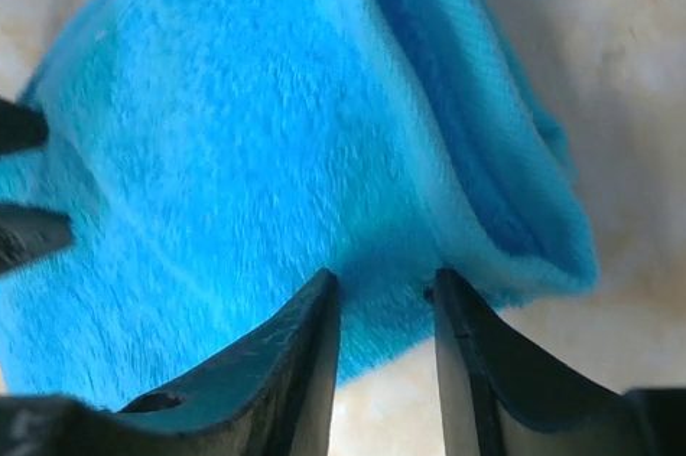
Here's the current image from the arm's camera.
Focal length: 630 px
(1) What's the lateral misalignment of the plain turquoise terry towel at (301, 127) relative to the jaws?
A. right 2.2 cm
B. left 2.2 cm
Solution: B. left 2.2 cm
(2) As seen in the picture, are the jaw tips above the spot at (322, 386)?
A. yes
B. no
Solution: A. yes
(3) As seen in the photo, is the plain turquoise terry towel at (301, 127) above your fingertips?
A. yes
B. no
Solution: A. yes
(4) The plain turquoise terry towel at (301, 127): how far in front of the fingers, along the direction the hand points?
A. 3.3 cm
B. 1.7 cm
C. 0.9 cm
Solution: A. 3.3 cm
